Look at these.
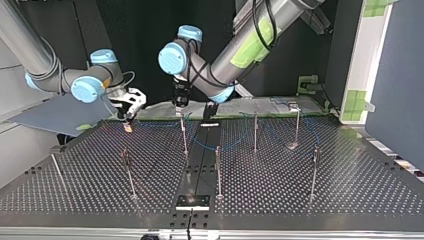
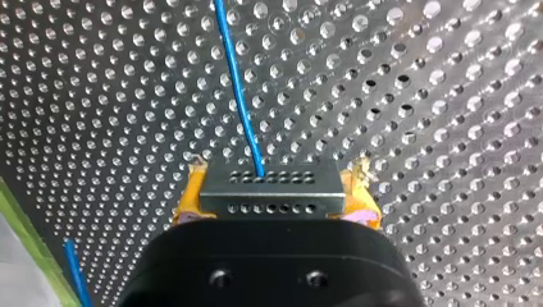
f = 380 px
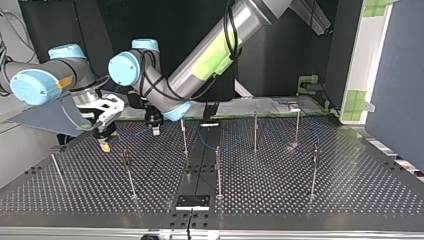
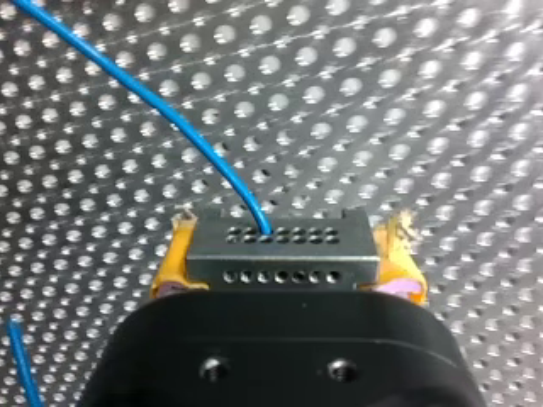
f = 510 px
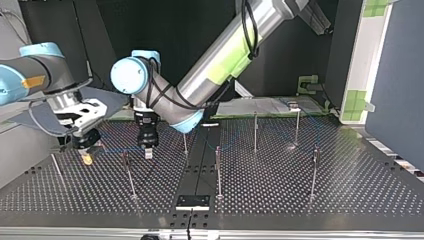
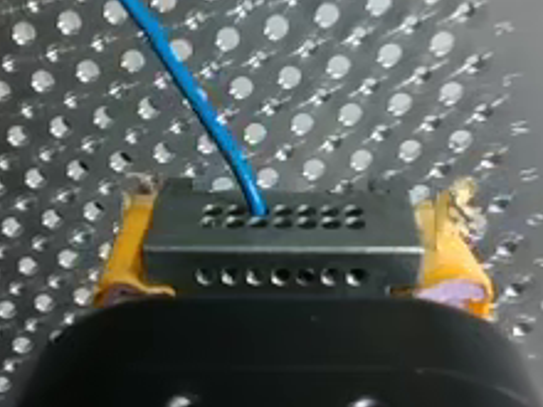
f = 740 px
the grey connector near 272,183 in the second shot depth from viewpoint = 11.4 cm
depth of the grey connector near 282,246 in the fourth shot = 11.1 cm
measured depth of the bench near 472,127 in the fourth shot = 26.5 cm
